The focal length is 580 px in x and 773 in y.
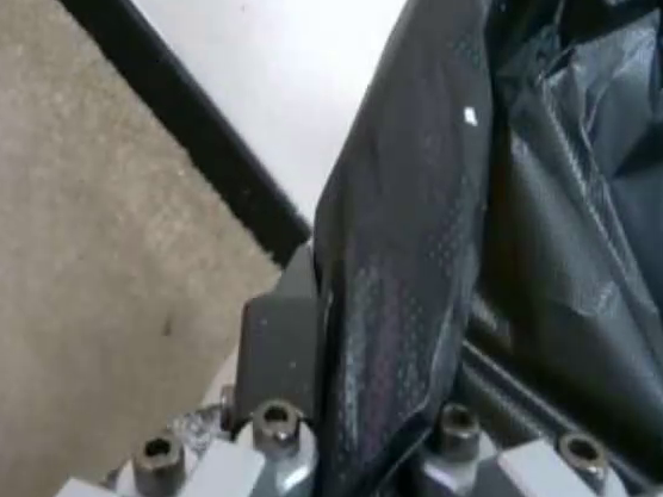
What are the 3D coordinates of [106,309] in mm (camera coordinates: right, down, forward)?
(-181, 37, 455)

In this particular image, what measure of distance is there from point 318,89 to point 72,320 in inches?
10.38

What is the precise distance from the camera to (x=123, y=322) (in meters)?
0.46

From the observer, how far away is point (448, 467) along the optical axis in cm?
10.1

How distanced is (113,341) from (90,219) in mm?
82

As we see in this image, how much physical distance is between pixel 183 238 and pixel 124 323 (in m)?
0.10

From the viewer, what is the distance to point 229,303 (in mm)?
554

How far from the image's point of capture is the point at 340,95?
539 mm

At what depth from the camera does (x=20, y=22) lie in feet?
1.60

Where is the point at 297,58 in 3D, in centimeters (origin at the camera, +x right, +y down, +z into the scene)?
(-3.1, -12.7, 53.0)

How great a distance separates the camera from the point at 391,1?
0.49 m

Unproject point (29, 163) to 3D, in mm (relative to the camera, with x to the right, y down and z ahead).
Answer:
(-241, -51, 448)

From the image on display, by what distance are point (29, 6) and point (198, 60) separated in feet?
0.49

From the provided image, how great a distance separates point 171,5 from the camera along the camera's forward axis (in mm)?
526

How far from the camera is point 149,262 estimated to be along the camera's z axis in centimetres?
50.3

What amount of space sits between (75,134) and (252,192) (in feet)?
0.57

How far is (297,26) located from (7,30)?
0.25 meters

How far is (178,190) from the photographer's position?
1.822 ft
